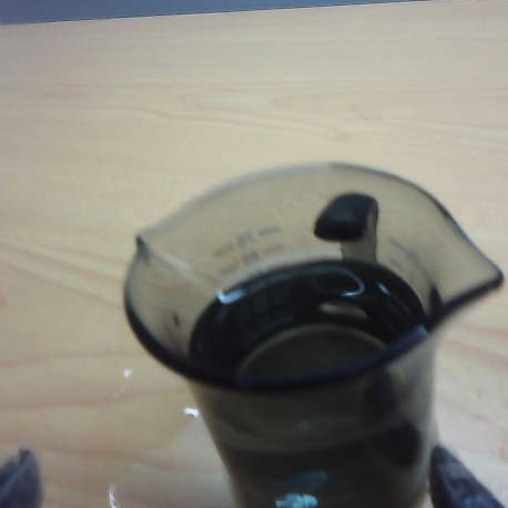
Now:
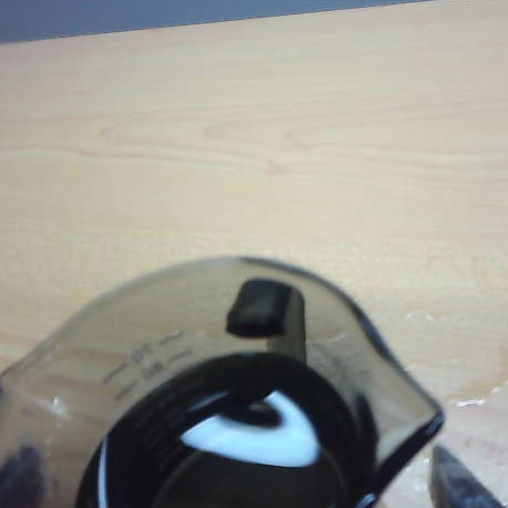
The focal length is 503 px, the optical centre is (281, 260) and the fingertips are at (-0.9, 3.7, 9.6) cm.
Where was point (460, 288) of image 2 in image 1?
out of view
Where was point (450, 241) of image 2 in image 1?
[505, 203]
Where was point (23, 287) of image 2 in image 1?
[112, 219]
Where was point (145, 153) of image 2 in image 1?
[221, 118]
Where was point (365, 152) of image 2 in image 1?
[427, 126]
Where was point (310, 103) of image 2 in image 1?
[375, 82]
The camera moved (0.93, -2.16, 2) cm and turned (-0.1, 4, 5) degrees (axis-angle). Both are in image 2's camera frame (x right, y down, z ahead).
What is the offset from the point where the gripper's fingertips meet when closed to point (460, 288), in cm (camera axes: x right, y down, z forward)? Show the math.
Match in image 1: out of view, so can't triangulate
Depth by eye ≈ 16.0 cm
Right of the camera = (x - centre x) × depth / focal length = (460 - 281) × 16.0 / 503 = 5.7 cm
Down from the camera = (y - centre y) × depth / focal length = (288 - 260) × 16.0 / 503 = 0.9 cm
From the fingertips = (right, down, depth) - fingertips = (5.7, 0.9, 16.0) - (-0.9, 3.7, 9.6) = (6.6, -2.8, 6.4) cm
Between the fingers? no
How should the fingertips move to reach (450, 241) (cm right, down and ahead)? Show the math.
Match in image 1: (505, 203)
Lens distortion: small
Corrected for the turn = (505, 203) rotated by (0.1, -4, -5) degrees = (459, 186)
Disparity in y = 186 - 241 = -55 px
Pixels from centre = 186 - 260 = -74 px
Depth = (focal length × move down - pixels from centre × move ahead) / disparity = (503 × (-2.16) - (-74) × 2) / (-55) = (-1086.48 - (-148)) / (-55) = -938.48 / (-55) = 17.1 cm
Right of the camera = (x - centre x) × depth / focal length = (450 - 281) × 17.1 / 503 = 5.7 cm
Down from the camera = (y - centre y) × depth / focal length = (241 - 260) × 17.1 / 503 = -0.6 cm
From the fingertips = (right, down, depth) - fingertips = (5.7, -0.6, 17.1) - (-0.9, 3.7, 9.6) = (6.6, -4.3, 7.5) cm
Between the fingers? no
